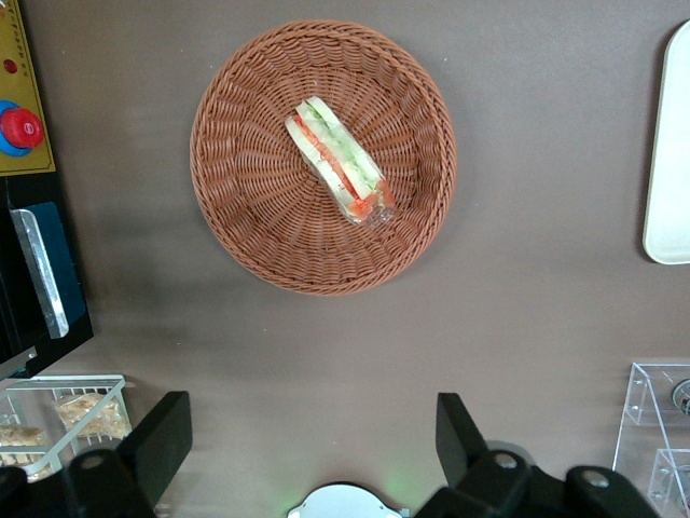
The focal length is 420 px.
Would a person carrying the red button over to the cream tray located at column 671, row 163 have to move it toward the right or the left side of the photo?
right
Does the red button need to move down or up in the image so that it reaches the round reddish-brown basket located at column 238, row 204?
down
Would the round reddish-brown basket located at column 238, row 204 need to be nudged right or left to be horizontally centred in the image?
right
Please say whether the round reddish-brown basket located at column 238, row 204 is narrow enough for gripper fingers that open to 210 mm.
no
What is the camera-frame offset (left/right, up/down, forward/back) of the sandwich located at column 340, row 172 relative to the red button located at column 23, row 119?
354 mm right, 73 mm down, 64 mm back
